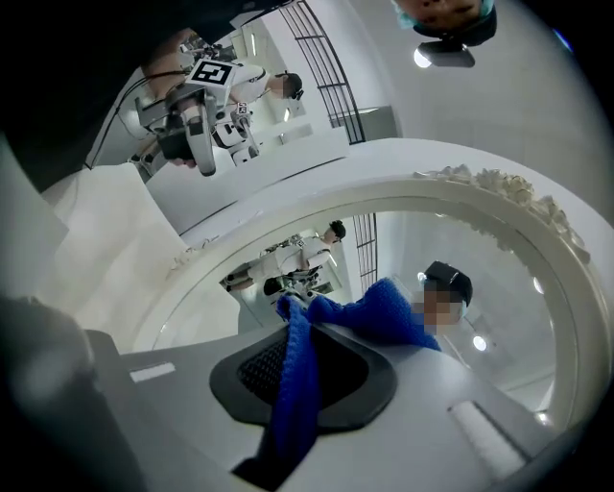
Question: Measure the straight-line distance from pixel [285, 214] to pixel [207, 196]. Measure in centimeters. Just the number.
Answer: 113.0

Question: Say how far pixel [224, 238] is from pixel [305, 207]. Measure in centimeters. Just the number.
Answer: 19.3

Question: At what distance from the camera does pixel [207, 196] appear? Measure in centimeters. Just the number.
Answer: 104.2

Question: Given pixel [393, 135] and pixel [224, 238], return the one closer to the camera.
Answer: pixel [224, 238]

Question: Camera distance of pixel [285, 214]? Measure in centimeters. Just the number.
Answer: 31.0

